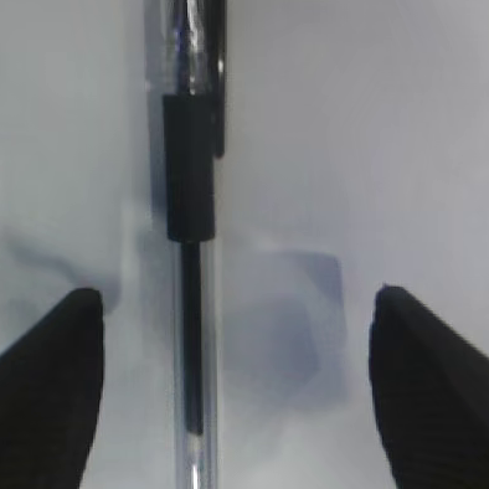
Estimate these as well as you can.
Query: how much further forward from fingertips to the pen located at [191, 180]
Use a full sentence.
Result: Moving straight along its axis, the tool tip reaches the level of the pen located at [191, 180] after 0.5 inches.
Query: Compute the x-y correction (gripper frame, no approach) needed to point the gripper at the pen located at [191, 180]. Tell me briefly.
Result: Shift 0.4 inches to the left and 1.1 inches up.
